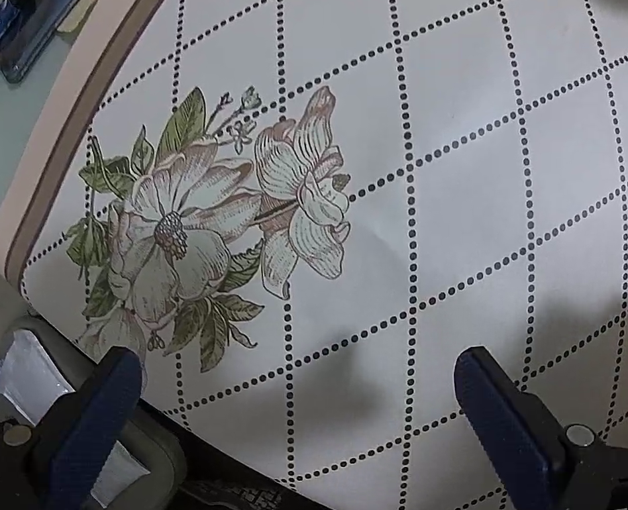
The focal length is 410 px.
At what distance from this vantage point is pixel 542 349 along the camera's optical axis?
171 millimetres

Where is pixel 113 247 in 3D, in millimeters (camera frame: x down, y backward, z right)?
(-3, -201, -108)

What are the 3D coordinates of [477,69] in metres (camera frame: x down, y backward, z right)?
(-0.087, -0.170, 0.080)

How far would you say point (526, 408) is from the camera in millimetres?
82

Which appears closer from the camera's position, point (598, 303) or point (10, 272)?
point (598, 303)

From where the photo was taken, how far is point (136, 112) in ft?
0.643

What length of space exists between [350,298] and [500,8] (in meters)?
0.167

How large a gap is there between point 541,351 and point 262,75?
19.2cm

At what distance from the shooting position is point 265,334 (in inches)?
7.48

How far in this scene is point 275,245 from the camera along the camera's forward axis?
7.39 inches

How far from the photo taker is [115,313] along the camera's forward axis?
20.1cm

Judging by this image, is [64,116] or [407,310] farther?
[64,116]

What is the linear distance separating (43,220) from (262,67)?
16.0cm

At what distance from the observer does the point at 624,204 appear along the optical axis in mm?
161

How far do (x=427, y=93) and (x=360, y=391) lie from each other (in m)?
0.143

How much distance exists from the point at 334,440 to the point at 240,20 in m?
0.220

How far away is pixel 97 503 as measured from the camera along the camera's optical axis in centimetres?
54.9

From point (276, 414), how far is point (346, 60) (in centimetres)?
17.6

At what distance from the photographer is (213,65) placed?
7.41 inches

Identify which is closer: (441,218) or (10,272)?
(441,218)

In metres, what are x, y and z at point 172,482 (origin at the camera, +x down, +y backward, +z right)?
(0.358, -0.536, -0.214)
